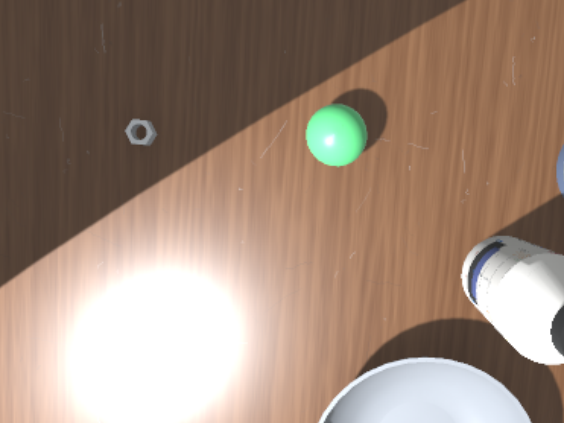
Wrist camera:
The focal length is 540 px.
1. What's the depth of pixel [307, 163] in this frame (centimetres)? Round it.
Estimated at 38cm.
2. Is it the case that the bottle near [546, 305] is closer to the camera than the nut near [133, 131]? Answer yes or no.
yes
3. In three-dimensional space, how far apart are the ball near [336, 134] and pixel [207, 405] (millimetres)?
They're about 219mm apart.
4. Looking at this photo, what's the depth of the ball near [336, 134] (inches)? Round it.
Close to 13in.
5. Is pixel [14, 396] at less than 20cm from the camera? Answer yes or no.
no
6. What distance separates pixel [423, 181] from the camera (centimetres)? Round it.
Roughly 37cm.
